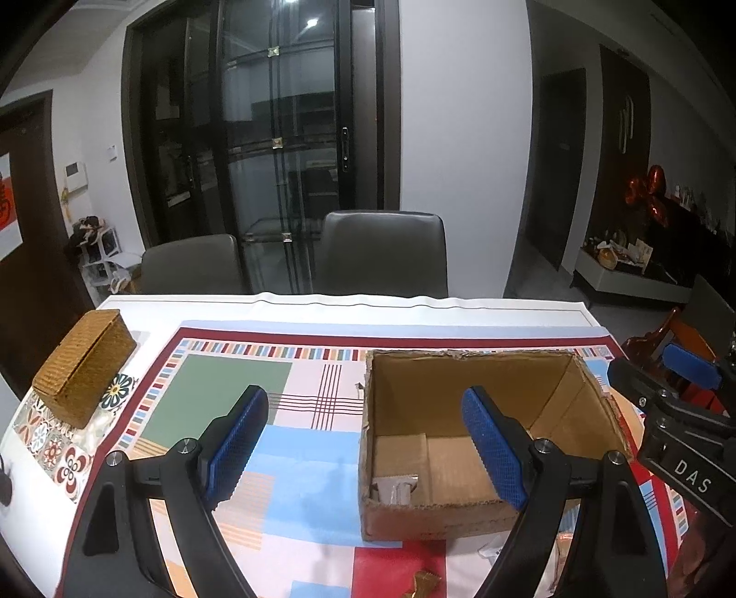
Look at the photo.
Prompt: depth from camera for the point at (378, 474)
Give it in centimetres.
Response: 29.0 centimetres

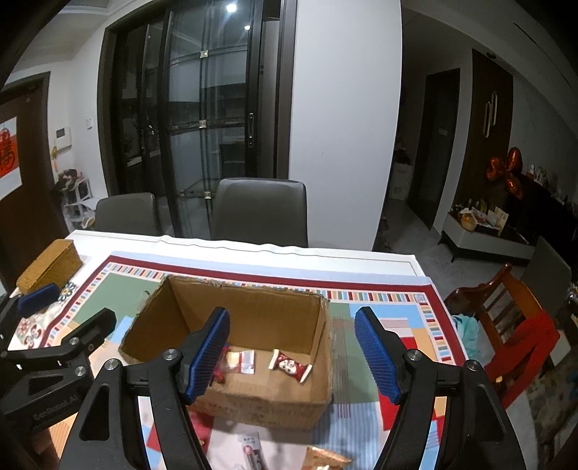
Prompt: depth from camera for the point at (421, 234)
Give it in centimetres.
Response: 232.8 centimetres

